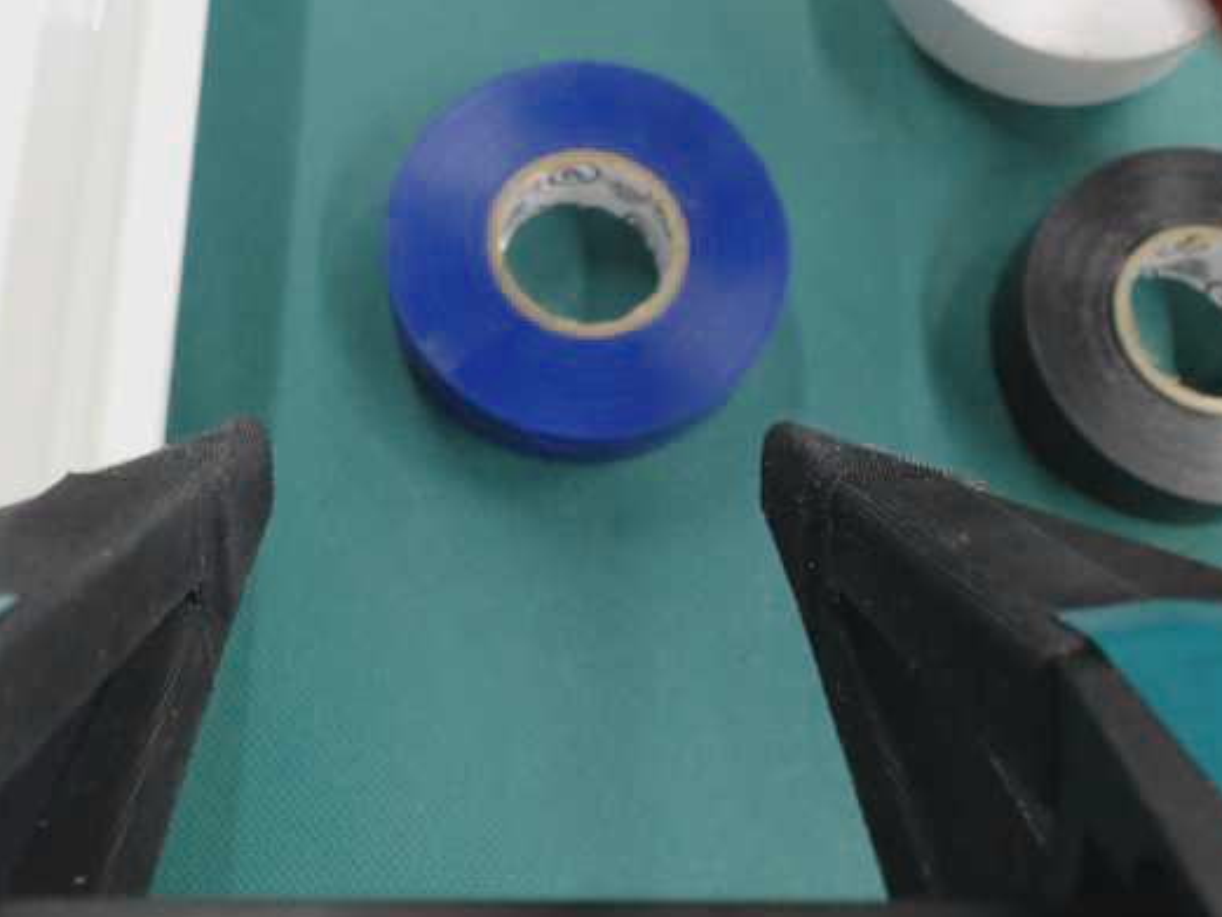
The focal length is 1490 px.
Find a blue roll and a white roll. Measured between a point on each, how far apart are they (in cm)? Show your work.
Blue roll: at (587, 134), depth ≈ 27.7 cm
White roll: at (1035, 24), depth ≈ 28.8 cm
Offset across the image ≈ 9.1 cm
Depth offset = 28.8 - 27.7 = 1.1 cm
Total distance = √(offset across the image² + depth offset²) = √(9.1² + 1.1²) = 9.2 cm
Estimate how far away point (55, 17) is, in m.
0.294
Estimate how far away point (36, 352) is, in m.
0.273
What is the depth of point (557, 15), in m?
0.304
